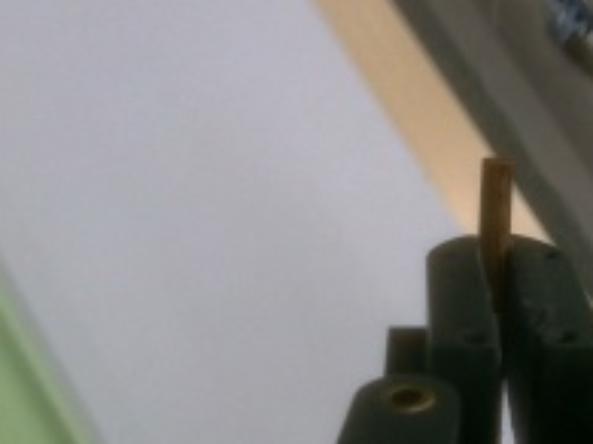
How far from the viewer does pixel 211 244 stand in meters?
0.304

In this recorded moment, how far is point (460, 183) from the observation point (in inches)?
16.55

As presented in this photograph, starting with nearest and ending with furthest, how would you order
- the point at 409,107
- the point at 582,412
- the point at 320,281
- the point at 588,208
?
the point at 582,412 < the point at 320,281 < the point at 409,107 < the point at 588,208

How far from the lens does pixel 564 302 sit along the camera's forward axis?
77mm

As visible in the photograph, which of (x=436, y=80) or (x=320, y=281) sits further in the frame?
(x=436, y=80)

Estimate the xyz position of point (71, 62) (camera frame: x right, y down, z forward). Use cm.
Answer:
(-9.6, -7.0, 31.9)

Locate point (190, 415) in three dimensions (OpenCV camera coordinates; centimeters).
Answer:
(-3.9, 7.4, 26.3)

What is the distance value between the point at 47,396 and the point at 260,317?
0.291 feet

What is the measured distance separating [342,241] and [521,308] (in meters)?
0.259

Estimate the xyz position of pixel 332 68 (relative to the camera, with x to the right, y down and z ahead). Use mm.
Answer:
(23, -90, 396)

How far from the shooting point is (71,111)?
30.7 cm

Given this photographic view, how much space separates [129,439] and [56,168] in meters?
0.113

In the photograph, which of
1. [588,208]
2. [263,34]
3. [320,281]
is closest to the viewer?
[320,281]

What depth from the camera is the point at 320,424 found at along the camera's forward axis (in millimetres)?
284

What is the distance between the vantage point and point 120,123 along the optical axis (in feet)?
1.033

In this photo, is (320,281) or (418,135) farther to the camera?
(418,135)

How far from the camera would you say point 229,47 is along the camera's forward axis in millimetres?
367

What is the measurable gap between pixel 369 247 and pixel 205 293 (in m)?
0.093

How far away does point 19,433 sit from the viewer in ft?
0.776

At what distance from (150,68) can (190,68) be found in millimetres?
20

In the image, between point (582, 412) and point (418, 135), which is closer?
point (582, 412)

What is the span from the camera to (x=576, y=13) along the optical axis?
1.979m

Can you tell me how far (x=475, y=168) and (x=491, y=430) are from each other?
383 millimetres
